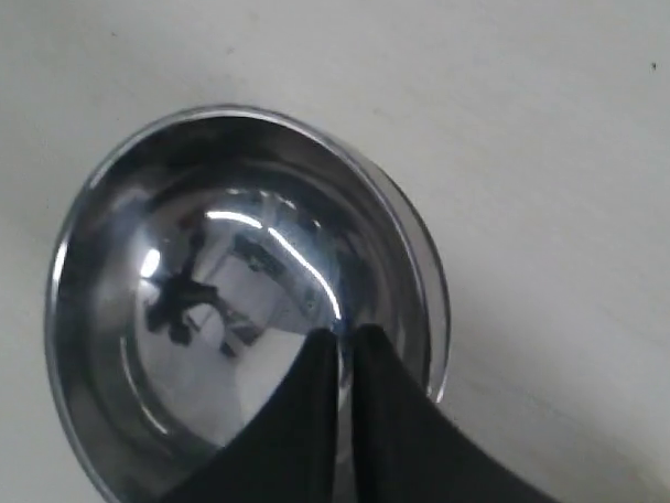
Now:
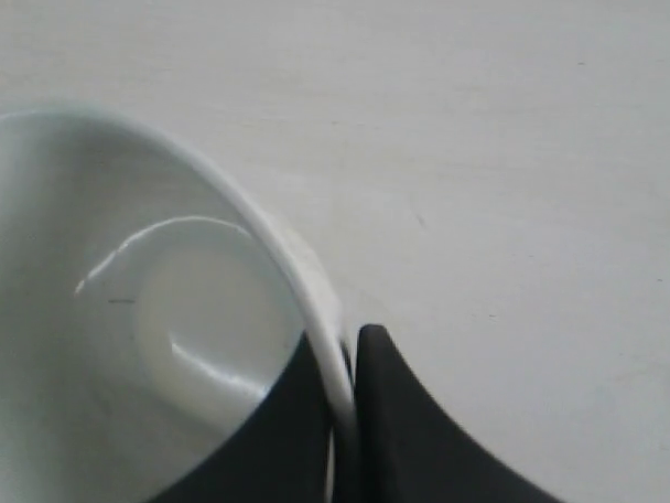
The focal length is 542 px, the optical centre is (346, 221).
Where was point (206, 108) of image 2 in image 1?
[567, 228]
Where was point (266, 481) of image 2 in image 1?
on the gripper
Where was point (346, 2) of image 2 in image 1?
out of view
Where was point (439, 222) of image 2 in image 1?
out of view
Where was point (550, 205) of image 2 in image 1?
out of view
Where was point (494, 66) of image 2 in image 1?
out of view
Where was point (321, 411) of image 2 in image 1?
on the gripper
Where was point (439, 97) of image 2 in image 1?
out of view
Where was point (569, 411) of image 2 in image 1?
out of view
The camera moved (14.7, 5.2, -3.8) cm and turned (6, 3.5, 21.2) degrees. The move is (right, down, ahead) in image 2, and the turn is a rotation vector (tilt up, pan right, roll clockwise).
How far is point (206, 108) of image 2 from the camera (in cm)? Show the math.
In image 1: (567, 228)
Lens distortion: small
With the camera's turn undone = (567, 228) rotated by (-6, -3.5, -21.2) degrees = (528, 210)
Shift in x = 528 − 206 = 322 px
Pixels from centre = 528 − 346 = 182 px
Depth = (focal length × move right − pixels from centre × move ahead) / shift = (542 × 14.7 − 182 × (-3.8)) / 322 = (7967.4 − (-691.6)) / 322 = 8659 / 322 = 26.9 cm
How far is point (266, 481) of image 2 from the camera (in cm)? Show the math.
In image 1: it moves with the camera, so can't triangulate
Depth ≈ 6.3 cm
